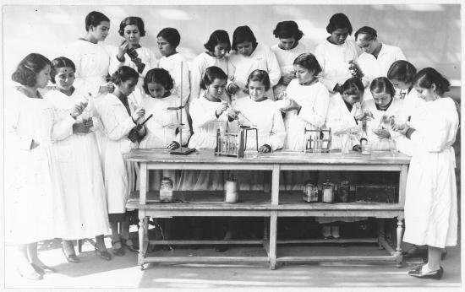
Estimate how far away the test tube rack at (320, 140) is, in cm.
443.8
